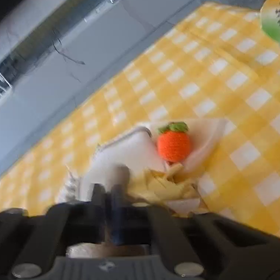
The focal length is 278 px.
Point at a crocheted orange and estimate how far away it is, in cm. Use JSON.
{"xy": [171, 146], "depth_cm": 34.2}
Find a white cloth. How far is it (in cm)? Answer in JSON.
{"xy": [131, 150], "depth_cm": 40.5}
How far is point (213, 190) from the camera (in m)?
0.309
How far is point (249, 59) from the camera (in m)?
0.394
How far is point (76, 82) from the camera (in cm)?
175.9
